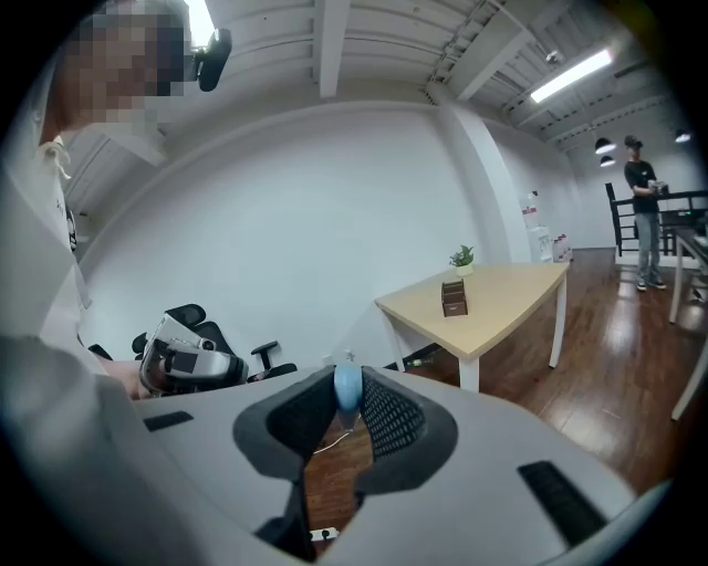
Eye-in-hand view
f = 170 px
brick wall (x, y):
Brick wall not found
the spot at (458, 308) camera depth (m):
0.63
the spot at (358, 154)–the spot at (290, 271) distance (m):
1.18
camera range to the small plant (m):
1.11
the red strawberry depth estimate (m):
Red strawberry not found
